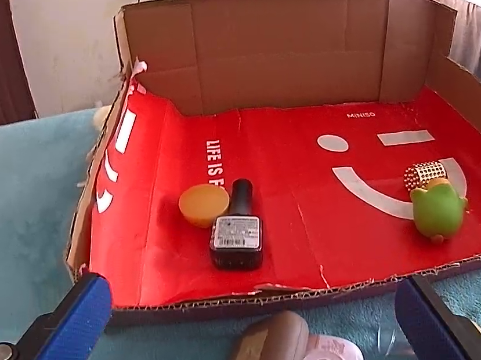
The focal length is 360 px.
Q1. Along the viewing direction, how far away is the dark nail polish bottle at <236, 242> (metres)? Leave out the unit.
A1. 0.227

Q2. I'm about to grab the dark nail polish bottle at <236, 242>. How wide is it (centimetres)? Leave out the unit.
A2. 3.2

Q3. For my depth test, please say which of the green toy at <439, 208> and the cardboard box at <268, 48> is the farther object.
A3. cardboard box

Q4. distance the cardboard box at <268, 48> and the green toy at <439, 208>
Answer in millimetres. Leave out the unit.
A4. 236

